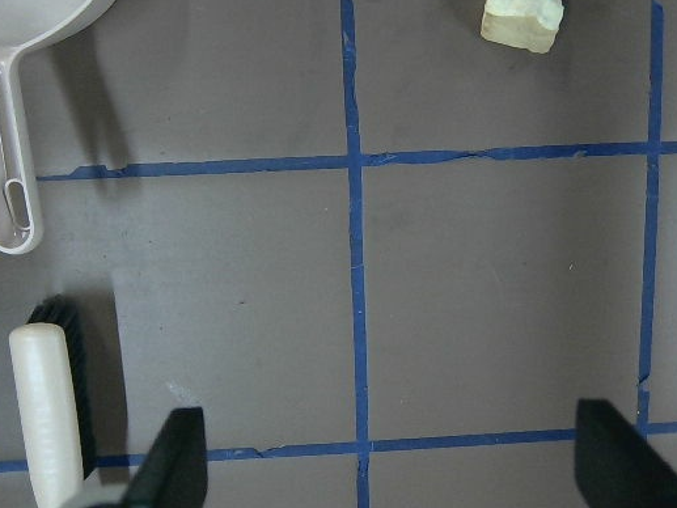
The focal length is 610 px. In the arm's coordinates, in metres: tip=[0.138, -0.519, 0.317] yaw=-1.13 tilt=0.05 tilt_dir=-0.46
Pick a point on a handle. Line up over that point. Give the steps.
Handle: pixel (11, 191)
Where the gripper would land: (340, 238)
Gap right in the picture ≈ -0.217 m
Gap up in the picture ≈ 0.048 m
Picture right, in the arm's axes = (cos(yaw), sin(yaw)) = (cos(-1.13), sin(-1.13)) = (0.427, -0.904)
Picture up, in the arm's axes = (-sin(yaw), cos(yaw)) = (0.904, 0.427)
Move = gap right * picture right + gap up * picture up = -0.217 * (0.427, -0.904) + 0.048 * (0.904, 0.427) = (-0.049, 0.217) m
Goal = tip + move = (0.138, -0.519) + (-0.049, 0.217) = (0.089, -0.302) m
Distance to move = sqrt((-0.049)^2 + 0.217^2) = 0.222 m
Lined up already (within 0.02 m)? 0.222 >= 0.02, so no
